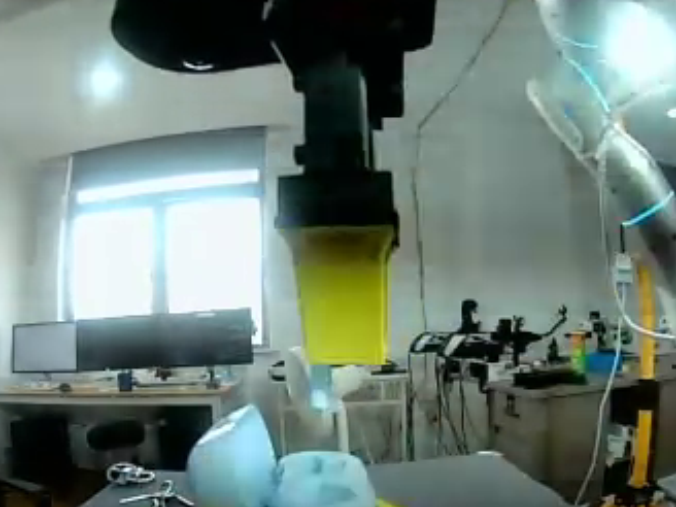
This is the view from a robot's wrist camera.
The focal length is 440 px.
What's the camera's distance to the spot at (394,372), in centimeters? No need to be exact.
247

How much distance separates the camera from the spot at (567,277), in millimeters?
2898

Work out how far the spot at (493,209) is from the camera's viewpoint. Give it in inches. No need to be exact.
118

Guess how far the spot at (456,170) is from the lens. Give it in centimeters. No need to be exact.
304

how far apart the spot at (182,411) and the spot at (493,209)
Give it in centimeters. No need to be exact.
244

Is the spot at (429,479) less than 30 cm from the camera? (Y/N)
N

